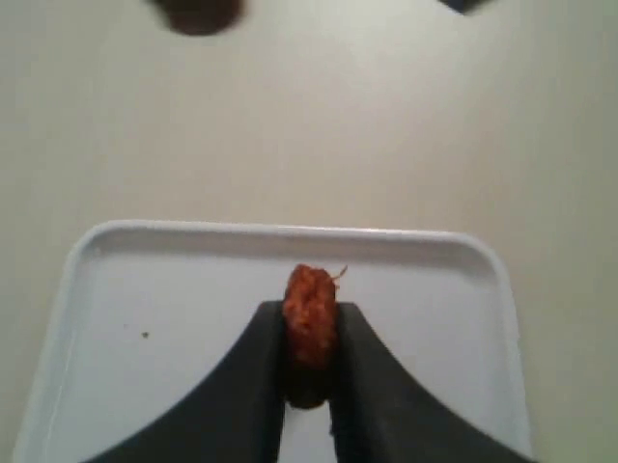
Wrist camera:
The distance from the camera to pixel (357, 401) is 0.076 m.
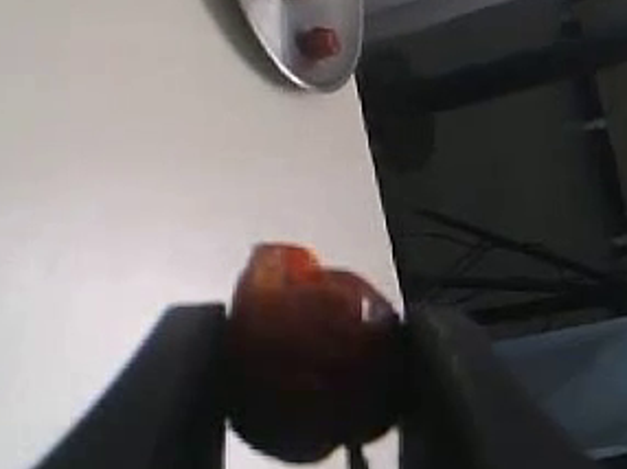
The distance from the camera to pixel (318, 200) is 0.767 m.
